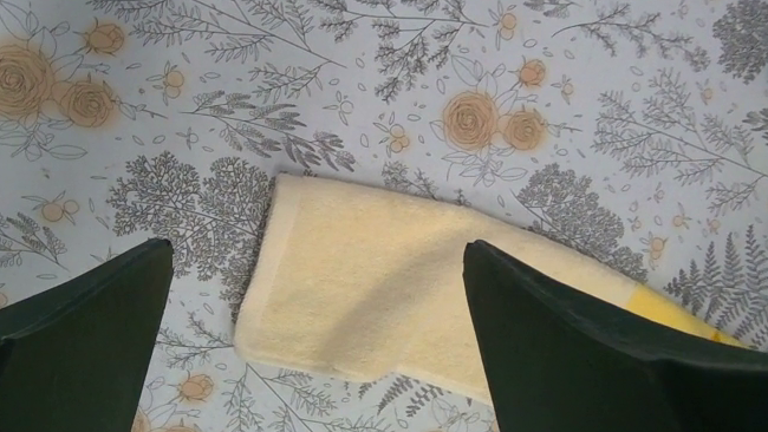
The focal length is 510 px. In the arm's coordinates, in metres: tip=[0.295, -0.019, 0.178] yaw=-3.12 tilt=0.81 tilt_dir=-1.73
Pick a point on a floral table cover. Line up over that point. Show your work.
Floral table cover: at (103, 56)
Where the gripper would land: (269, 194)
Offset right in the image ≈ -0.095 m
Offset up in the image ≈ 0.082 m
Image right, in the arm's axes = (cos(yaw), sin(yaw)) = (cos(-3.12), sin(-3.12)) = (-1.000, -0.022)
Image up, in the arm's axes = (-sin(yaw), cos(yaw)) = (0.022, -1.000)
Move = offset right × image right + offset up × image up = -0.095 × (-1.000, -0.022) + 0.082 × (0.022, -1.000) = (0.097, -0.080) m
New position = tip + move = (0.295, -0.019) + (0.097, -0.080) = (0.392, -0.099) m
Length of the move = √(0.097² + (-0.080)²) = 0.126 m
Lined up before the move (within 0.02 m)? 0.126 ≥ 0.02, so no
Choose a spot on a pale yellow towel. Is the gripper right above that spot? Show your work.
Pale yellow towel: at (353, 309)
Where the gripper would land: (269, 194)
Offset right in the image ≈ 0.054 m
Offset up in the image ≈ -0.076 m
Image right, in the arm's axes = (cos(yaw), sin(yaw)) = (cos(-3.12), sin(-3.12)) = (-1.000, -0.022)
Image up, in the arm's axes = (-sin(yaw), cos(yaw)) = (0.022, -1.000)
Move = offset right × image right + offset up × image up = 0.054 × (-1.000, -0.022) + (-0.076) × (0.022, -1.000) = (-0.056, 0.075) m
New position = tip + move = (0.295, -0.019) + (-0.056, 0.075) = (0.239, 0.056) m
Length of the move = √((-0.056)² + 0.075²) = 0.094 m
Lined up (within 0.02 m)? 0.094 ≥ 0.02, so no
